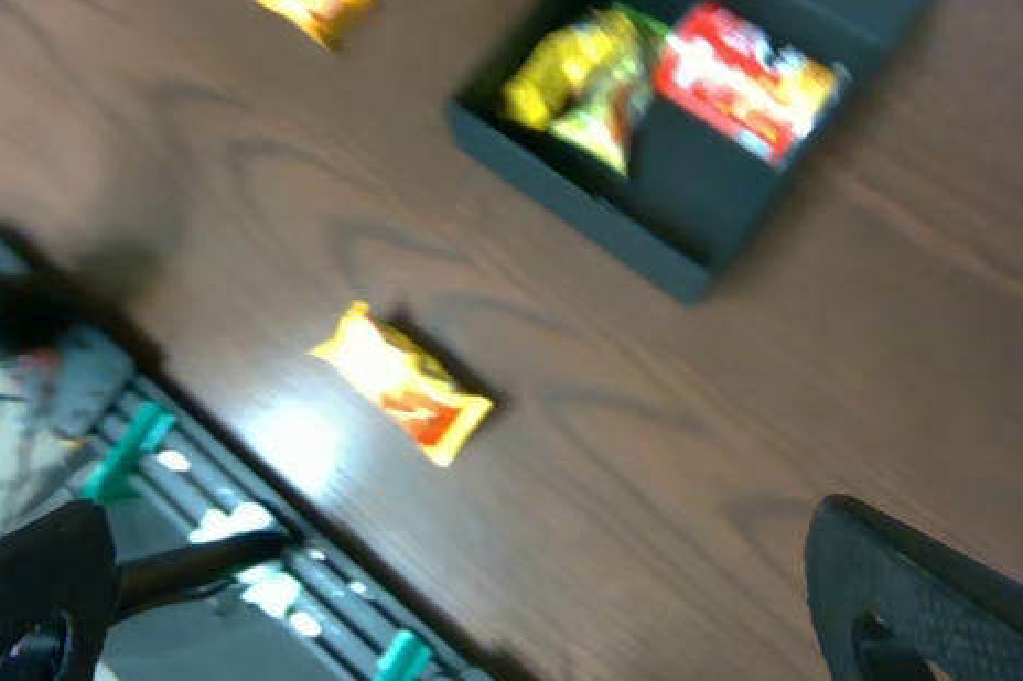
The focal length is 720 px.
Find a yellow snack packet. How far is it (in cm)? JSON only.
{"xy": [395, 373], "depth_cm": 46.5}
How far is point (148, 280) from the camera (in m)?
0.551
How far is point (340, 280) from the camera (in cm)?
52.6
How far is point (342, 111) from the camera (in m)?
0.557
